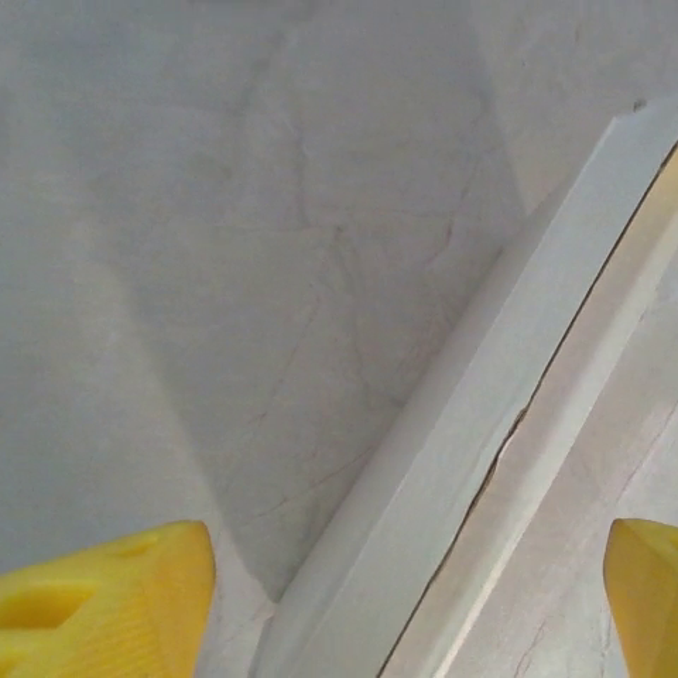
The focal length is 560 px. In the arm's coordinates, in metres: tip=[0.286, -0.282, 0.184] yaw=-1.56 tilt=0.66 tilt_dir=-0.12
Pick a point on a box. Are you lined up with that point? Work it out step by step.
Box: pixel (483, 452)
Spot straight below the gripper: (390, 521)
Error right in the image ≈ 0.022 m
Error up in the image ≈ 0.017 m
Image right, in the arm's axes = (cos(yaw), sin(yaw)) = (cos(-1.56), sin(-1.56)) = (0.011, -1.000)
Image up, in the arm's axes = (-sin(yaw), cos(yaw)) = (1.000, 0.011)
Move = error right · image right + error up · image up = 0.022 · (0.011, -1.000) + 0.017 · (1.000, 0.011) = (0.017, -0.022) m
New position = tip + move = (0.286, -0.282) + (0.017, -0.022) = (0.303, -0.304) m
Distance to move = √(0.017² + (-0.022)²) = 0.028 m
Lined up (within 0.02 m)? 0.028 ≥ 0.02, so no
